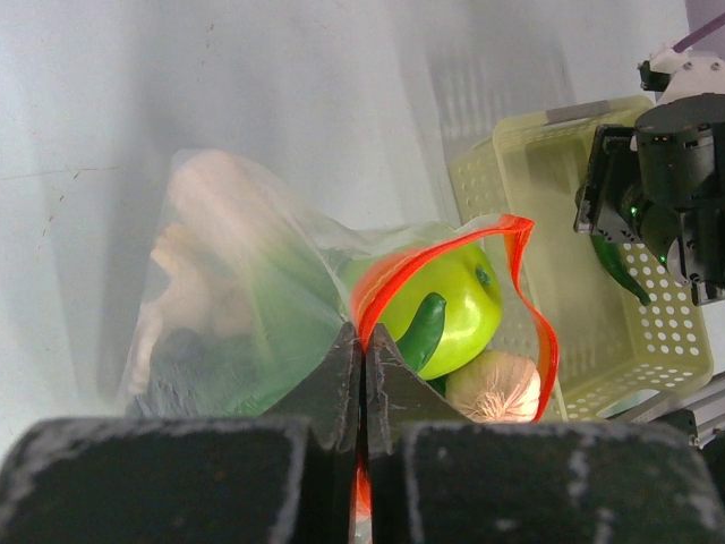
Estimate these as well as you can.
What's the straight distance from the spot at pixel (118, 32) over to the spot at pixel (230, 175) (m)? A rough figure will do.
0.13m

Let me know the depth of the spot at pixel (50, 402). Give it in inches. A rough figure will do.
13in

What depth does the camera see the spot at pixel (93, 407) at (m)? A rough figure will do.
0.34m

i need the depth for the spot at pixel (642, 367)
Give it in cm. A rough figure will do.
53cm

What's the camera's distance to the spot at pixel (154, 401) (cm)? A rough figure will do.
35cm

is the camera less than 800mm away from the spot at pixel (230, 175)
Yes

